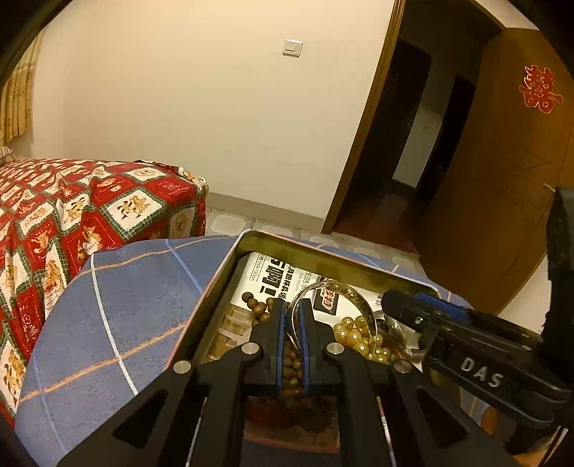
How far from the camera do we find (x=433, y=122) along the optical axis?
7.056 feet

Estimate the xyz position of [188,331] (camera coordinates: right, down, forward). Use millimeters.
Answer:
(-58, 49, 112)

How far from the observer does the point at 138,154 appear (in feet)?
3.76

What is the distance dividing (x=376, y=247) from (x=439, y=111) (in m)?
2.37

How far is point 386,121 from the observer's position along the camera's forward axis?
7.436ft

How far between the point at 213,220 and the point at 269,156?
515 mm

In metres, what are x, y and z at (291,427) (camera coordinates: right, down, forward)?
(0.002, 0.121, 0.112)

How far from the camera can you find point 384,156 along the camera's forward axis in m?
2.56

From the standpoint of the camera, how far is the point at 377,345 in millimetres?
141

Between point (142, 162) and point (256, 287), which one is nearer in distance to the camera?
point (256, 287)

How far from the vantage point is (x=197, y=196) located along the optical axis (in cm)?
39.6

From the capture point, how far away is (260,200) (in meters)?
1.35

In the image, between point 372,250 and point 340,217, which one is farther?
point 340,217

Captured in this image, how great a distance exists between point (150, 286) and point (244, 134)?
1144 millimetres

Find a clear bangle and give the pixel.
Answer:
(359,298)

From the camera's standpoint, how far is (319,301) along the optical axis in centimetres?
19.9

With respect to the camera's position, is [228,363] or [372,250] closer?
[228,363]

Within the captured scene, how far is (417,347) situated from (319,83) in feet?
3.88
